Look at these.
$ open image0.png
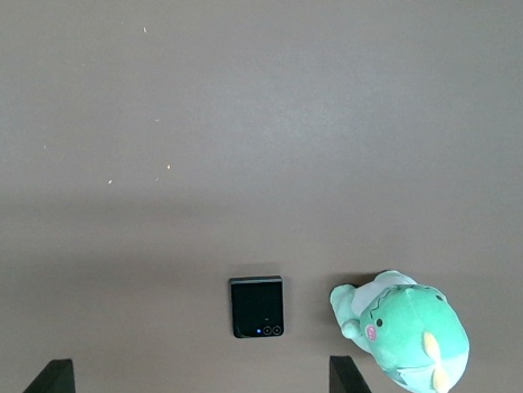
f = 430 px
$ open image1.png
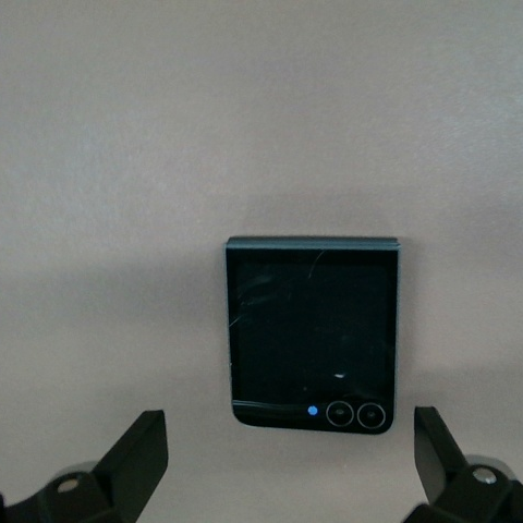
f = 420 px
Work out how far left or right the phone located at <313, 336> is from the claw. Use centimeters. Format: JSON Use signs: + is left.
{"left_cm": -0.9}
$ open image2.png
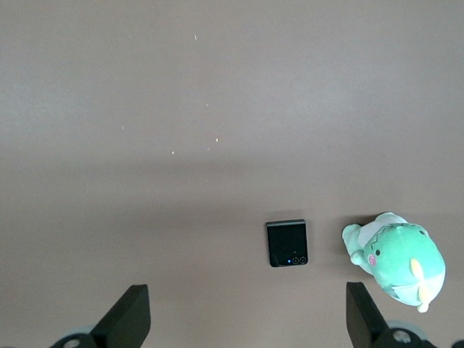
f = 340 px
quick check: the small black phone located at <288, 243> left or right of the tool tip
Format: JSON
{"value": "right"}
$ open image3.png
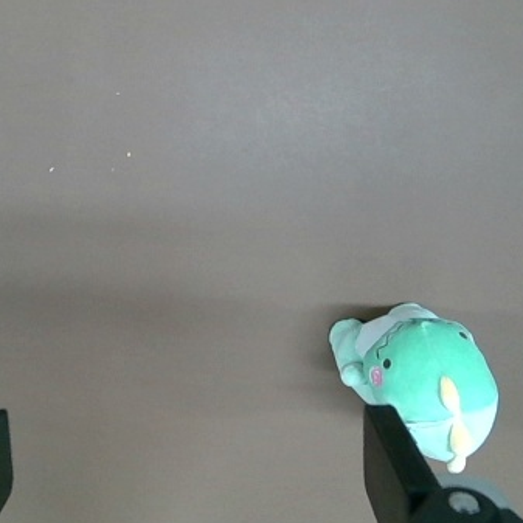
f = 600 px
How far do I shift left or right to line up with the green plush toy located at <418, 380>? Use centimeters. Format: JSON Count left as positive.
{"left_cm": -16.3}
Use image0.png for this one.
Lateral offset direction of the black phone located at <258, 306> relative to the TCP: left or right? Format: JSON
{"value": "right"}
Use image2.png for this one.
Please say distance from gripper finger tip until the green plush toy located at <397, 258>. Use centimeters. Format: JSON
{"value_cm": 33.7}
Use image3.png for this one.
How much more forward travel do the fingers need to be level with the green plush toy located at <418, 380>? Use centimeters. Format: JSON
{"value_cm": 29.1}
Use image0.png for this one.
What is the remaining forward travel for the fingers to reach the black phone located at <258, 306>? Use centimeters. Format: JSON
{"value_cm": 41.4}
